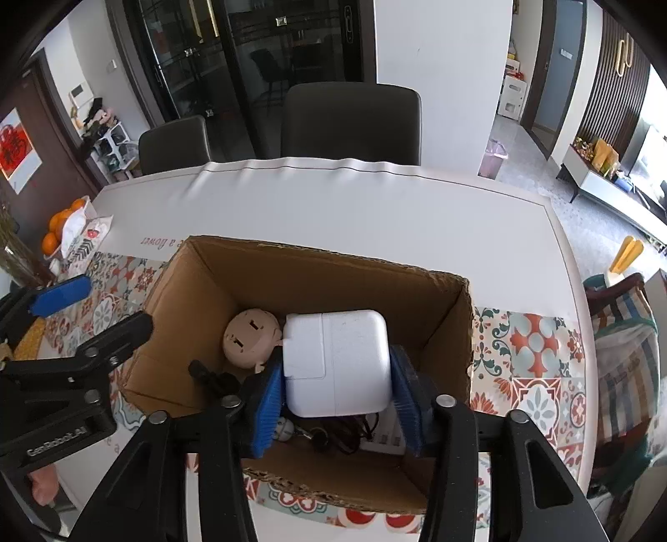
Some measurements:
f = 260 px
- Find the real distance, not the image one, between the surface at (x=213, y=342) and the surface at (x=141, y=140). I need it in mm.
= 837
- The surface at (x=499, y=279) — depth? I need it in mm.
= 322
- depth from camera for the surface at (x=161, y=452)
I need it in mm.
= 48
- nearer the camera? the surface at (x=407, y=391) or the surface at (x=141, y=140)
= surface at (x=407, y=391)
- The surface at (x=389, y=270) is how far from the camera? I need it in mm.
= 169
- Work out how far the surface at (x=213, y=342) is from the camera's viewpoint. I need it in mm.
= 261
